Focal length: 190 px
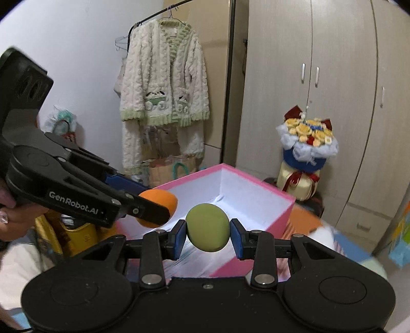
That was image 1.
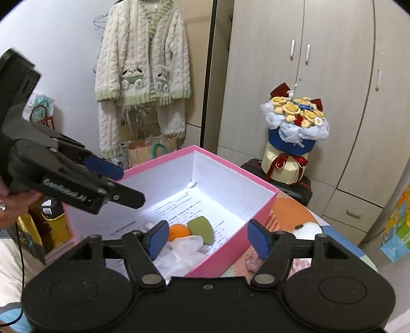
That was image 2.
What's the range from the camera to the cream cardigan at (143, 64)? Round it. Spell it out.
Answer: Thirty-one inches.
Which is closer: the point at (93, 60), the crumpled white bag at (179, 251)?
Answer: The crumpled white bag at (179, 251).
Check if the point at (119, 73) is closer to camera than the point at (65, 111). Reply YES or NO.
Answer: YES.
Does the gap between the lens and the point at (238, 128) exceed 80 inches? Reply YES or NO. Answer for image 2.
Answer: NO.
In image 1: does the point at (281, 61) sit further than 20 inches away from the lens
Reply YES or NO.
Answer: YES.
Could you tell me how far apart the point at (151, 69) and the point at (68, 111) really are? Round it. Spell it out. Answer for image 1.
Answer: Twenty-seven inches.
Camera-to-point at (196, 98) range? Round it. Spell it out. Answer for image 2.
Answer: Forty-four inches.
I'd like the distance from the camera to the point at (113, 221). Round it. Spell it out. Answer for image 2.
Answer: Twelve inches.
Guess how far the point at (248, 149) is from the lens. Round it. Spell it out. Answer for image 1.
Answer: Forty-two inches.
